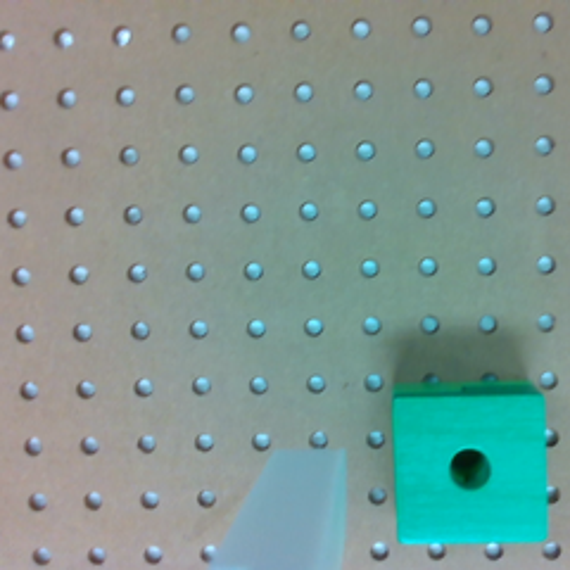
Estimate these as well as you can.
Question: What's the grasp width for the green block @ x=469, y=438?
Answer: The estimated width of the green block @ x=469, y=438 is 0.059 m.

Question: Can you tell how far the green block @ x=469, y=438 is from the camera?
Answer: Seen from the camera, the green block @ x=469, y=438 lies at a depth of 0.288 m.

